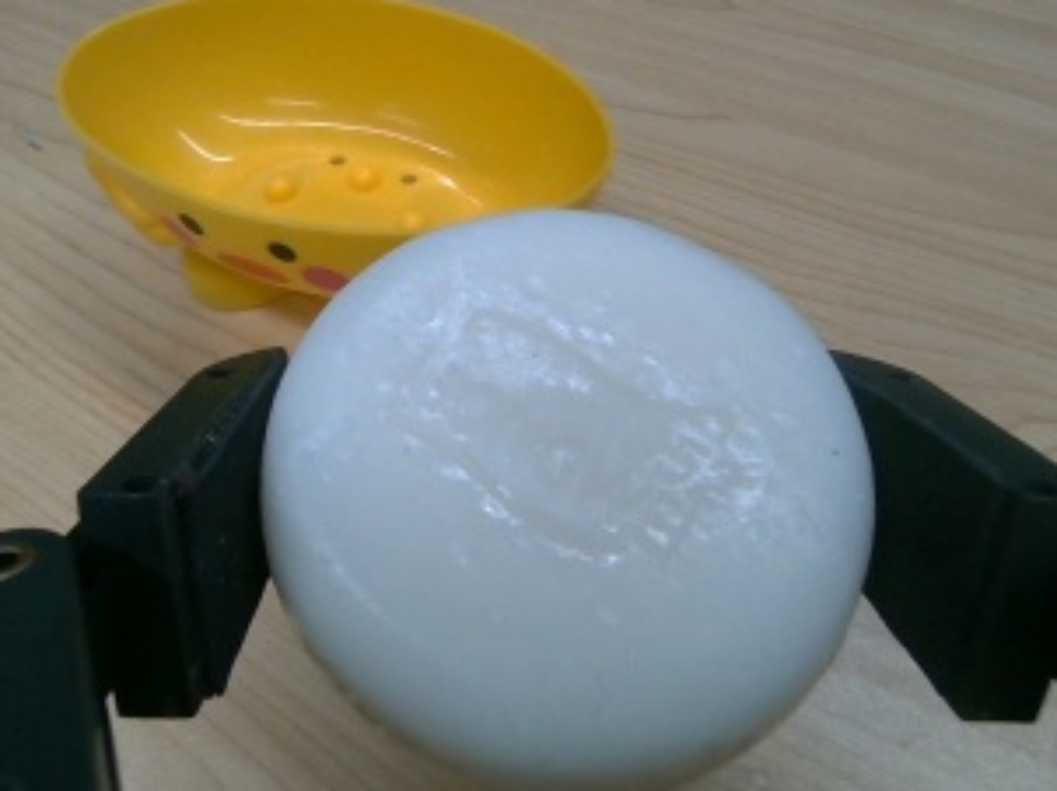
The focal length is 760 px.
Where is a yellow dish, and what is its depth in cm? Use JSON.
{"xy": [330, 124], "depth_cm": 20.0}
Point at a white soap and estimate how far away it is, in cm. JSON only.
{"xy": [568, 484], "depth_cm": 7.1}
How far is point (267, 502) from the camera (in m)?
0.08
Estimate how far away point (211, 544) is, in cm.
7.2
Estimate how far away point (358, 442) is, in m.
0.07
